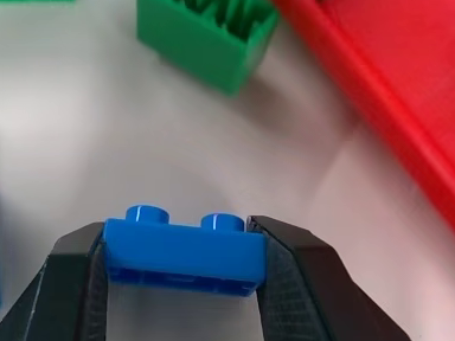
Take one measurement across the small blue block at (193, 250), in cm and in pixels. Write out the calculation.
True span ≈ 3.0 cm
Opposite edges: (105, 240), (265, 258)
Apparent span = √((265 - 105)² + (258 - 240)²) = 161 px
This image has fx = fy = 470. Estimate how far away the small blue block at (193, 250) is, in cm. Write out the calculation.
Depth = focal length · true span / apparent span = 470 · 3.0 / 161 = 8.8 cm
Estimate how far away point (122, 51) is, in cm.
13.1
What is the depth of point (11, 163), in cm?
11.8
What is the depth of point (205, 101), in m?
0.126
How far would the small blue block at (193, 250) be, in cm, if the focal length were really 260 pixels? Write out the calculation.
Depth = focal length · true span / apparent span = 260 · 3.0 / 161 = 4.8 cm
